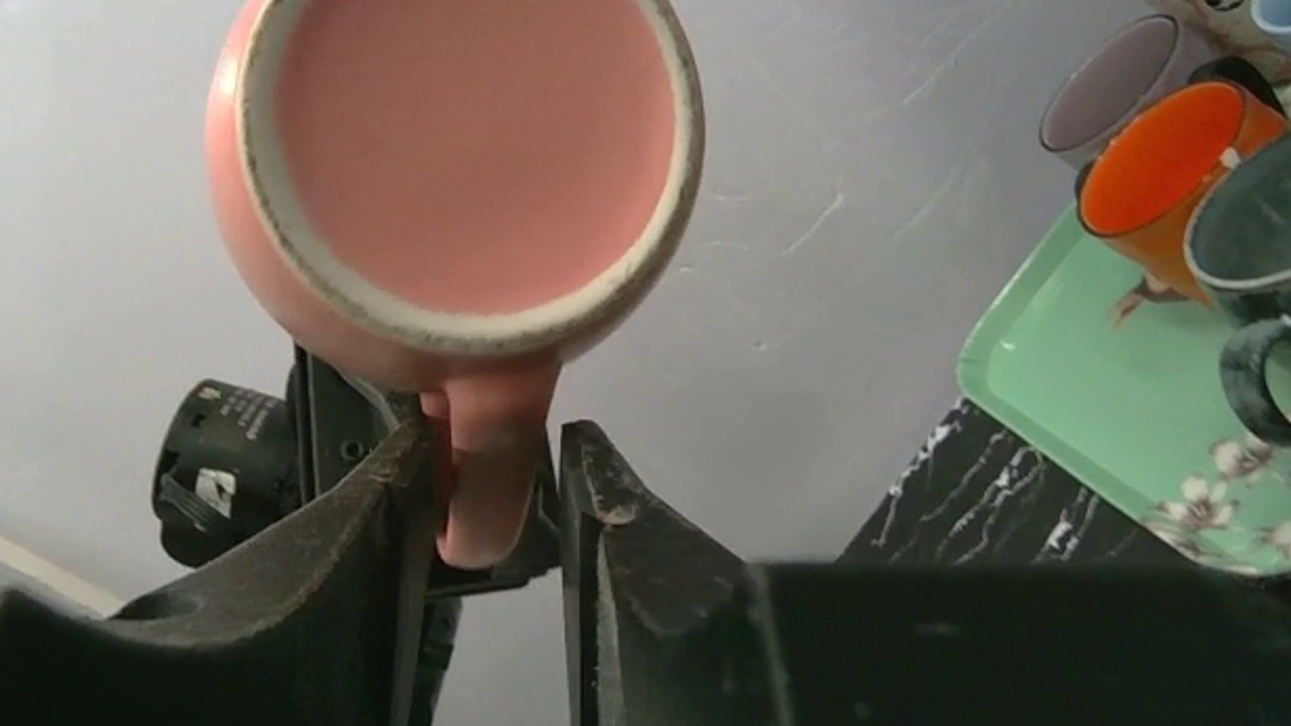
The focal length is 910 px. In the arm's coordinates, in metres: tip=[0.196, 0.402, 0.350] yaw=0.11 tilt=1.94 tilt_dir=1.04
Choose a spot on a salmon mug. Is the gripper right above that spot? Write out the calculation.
Salmon mug: at (456, 114)
Where the gripper would land: (502, 445)
Offset right in the picture ≈ 0.040 m (measured parallel to the ground, though from here the point appears left of the landing spot)
Offset up in the picture ≈ -0.017 m (measured parallel to the ground, though from here the point appears above the landing spot)
Picture right, in the arm's axes = (cos(yaw), sin(yaw)) = (cos(0.11), sin(0.11)) = (0.994, 0.110)
Picture up, in the arm's axes = (-sin(yaw), cos(yaw)) = (-0.110, 0.994)
Move = offset right × picture right + offset up × picture up = 0.040 × (0.994, 0.110) + (-0.017) × (-0.110, 0.994) = (0.042, -0.012) m
Goal = tip + move = (0.196, 0.402) + (0.042, -0.012) = (0.238, 0.390) m
Distance to move = √(0.042² + (-0.012)²) = 0.044 m
Lined up (within 0.02 m)? 0.044 ≥ 0.02, so no
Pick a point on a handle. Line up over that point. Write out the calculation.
Handle: at (1247, 353)
Where the gripper would land: (502, 445)
Offset right in the picture ≈ 0.134 m
Offset up in the picture ≈ 0.182 m
Picture right, in the arm's axes = (cos(yaw), sin(yaw)) = (cos(0.11), sin(0.11)) = (0.994, 0.110)
Picture up, in the arm's axes = (-sin(yaw), cos(yaw)) = (-0.110, 0.994)
Move = offset right × picture right + offset up × picture up = 0.134 × (0.994, 0.110) + 0.182 × (-0.110, 0.994) = (0.113, 0.196) m
Goal = tip + move = (0.196, 0.402) + (0.113, 0.196) = (0.309, 0.598) m
Distance to move = √(0.113² + 0.196²) = 0.226 m
Lined up to begin with (within 0.02 m)? 0.226 ≥ 0.02, so no
